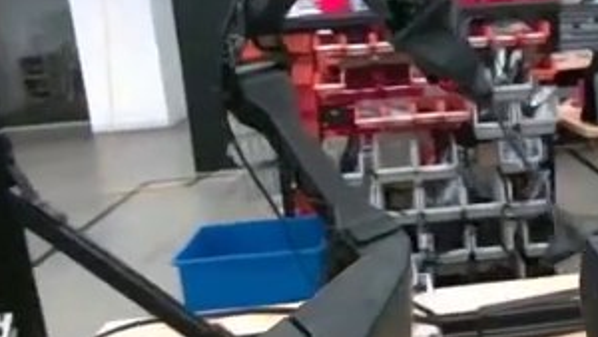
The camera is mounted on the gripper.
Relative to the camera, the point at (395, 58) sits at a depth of 237 centimeters.
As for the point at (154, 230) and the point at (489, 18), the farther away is the point at (154, 230).
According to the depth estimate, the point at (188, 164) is 545 centimeters from the camera.
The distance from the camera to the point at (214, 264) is 244 centimeters.
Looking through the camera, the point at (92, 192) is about 509 centimeters away.
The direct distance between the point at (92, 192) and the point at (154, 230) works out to 118 centimeters.
